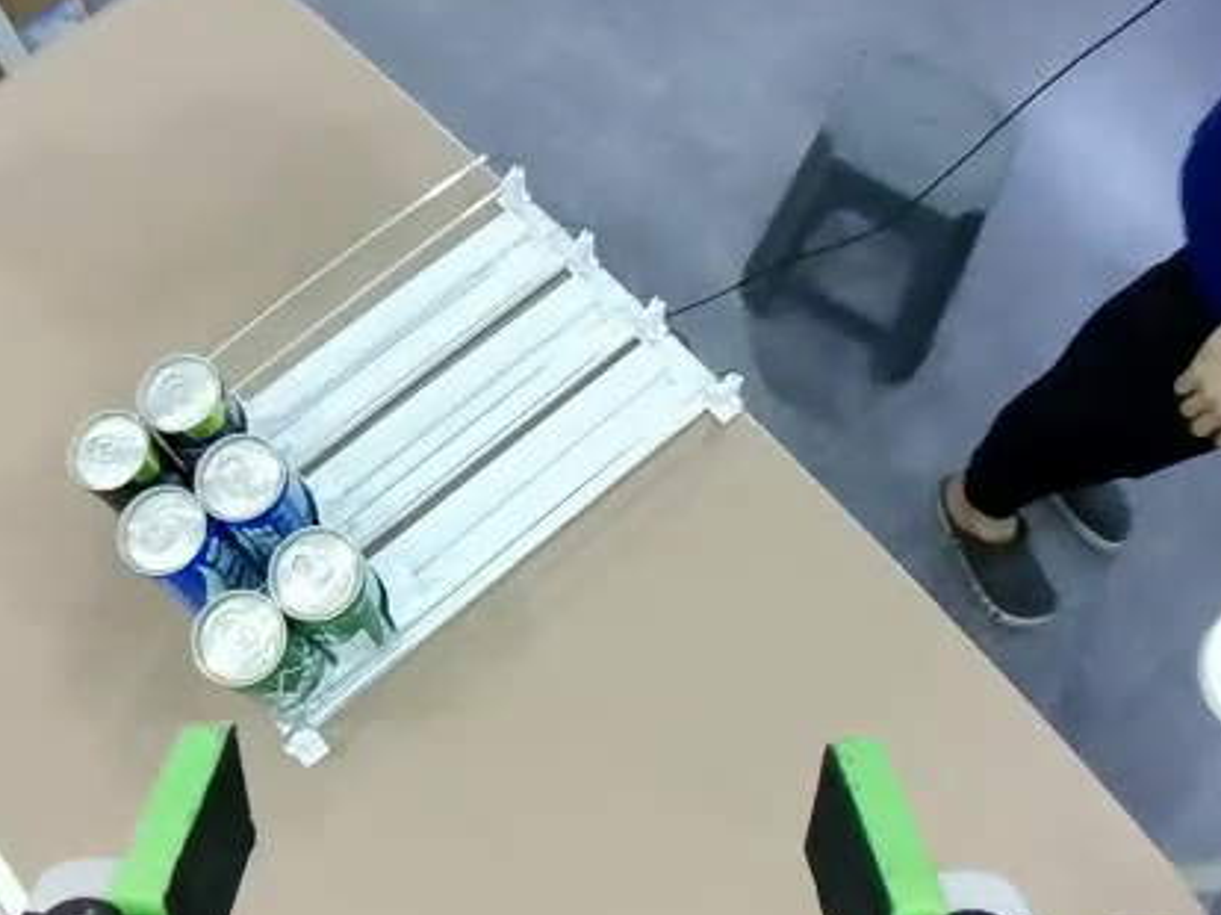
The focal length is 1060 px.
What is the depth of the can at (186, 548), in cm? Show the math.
Actual size ~ 4.4 cm
Edges: (155, 578), (214, 524)
Apparent size = sqrt((214 - 155)**2 + (578 - 524)**2) = 80 px
Distance = focal length * actual size / apparent size = 1060 * 4.4 / 80 = 58.3 cm
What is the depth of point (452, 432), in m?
0.725
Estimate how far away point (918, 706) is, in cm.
64.9
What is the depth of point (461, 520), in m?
0.703
